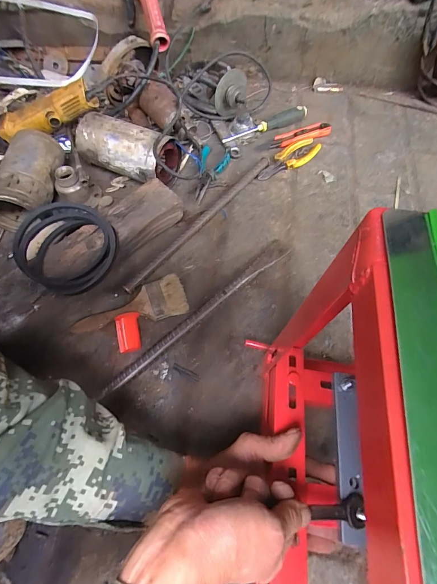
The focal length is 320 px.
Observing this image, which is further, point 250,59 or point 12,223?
point 250,59

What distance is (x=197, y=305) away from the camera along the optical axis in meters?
0.547

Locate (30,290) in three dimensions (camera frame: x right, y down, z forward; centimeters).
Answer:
(-29.3, -0.3, 49.9)

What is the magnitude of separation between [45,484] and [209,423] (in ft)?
0.787

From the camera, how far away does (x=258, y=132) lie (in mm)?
725

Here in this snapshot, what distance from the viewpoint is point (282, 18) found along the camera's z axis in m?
0.694

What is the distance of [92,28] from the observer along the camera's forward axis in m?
0.777

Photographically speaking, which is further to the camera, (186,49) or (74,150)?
(186,49)

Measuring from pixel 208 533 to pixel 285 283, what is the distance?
0.408 m

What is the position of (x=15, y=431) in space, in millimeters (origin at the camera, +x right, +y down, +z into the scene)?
(-167, 115, 268)

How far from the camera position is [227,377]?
50.4 cm

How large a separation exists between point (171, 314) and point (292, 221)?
11.86 inches

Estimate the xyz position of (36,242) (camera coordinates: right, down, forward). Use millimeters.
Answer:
(-318, -86, 557)

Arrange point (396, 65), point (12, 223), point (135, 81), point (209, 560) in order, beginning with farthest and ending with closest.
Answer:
point (396, 65)
point (135, 81)
point (12, 223)
point (209, 560)

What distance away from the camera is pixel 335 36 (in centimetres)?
72.0

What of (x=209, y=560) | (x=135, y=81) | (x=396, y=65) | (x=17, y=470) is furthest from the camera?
(x=396, y=65)

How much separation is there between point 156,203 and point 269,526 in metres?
0.475

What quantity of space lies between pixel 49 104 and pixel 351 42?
2.256 ft

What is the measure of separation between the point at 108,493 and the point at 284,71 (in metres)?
0.913

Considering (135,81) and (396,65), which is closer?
(135,81)

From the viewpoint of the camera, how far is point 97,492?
0.301 meters

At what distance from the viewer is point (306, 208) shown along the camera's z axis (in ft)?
2.121

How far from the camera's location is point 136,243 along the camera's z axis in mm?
558
